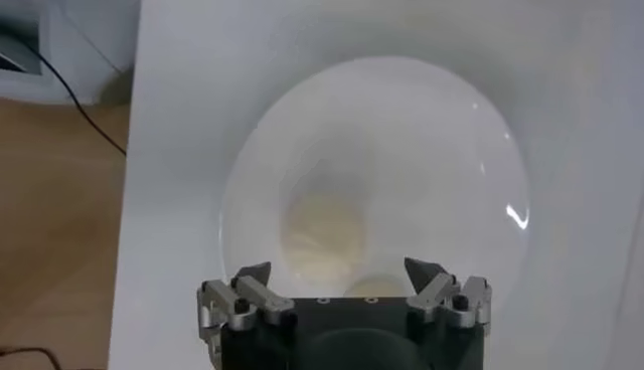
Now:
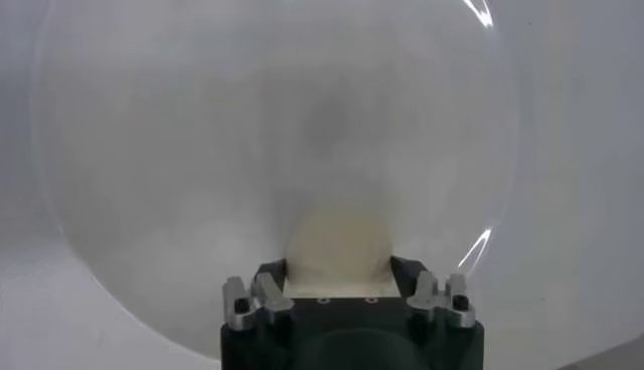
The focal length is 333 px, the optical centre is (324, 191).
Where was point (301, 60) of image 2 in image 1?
[387, 175]
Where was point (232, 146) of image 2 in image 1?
[328, 222]
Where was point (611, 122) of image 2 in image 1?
[595, 256]
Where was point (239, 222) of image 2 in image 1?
[318, 273]
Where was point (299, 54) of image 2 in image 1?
[387, 171]
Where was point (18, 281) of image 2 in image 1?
[174, 278]
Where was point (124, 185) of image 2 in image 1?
[255, 233]
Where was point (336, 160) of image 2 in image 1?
[391, 245]
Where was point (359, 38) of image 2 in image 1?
[429, 167]
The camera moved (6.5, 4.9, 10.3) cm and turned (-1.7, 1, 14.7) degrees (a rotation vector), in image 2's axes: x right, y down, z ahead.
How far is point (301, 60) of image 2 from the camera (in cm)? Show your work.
Match in image 1: (387, 175)
Lens distortion: small
Without the rotation = (387, 175) rotated by (1.7, -1, -14.7) degrees = (374, 151)
Shift in y = 151 - 60 = 91 px
Pixels from centre = 151 - 191 = -40 px
Depth = (focal length * move down - pixels from centre * move ahead) / shift = (333 * 4.9 - (-40) * 10.3) / 91 = (1631.7 - (-412)) / 91 = 2043.7 / 91 = 22.5 cm
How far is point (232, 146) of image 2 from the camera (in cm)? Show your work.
Match in image 1: (328, 222)
Lens distortion: small
Without the rotation = (328, 222) rotated by (1.7, -1, -14.7) degrees = (329, 211)
Shift in x = 329 - 232 = 97 px
Pixels from centre = 329 - 324 = 5 px
Depth = (focal length * move right - pixels from centre * move ahead) / shift = (333 * 6.5 - 5 * 10.3) / 97 = (2164.5 - 51.5) / 97 = 2113 / 97 = 21.8 cm
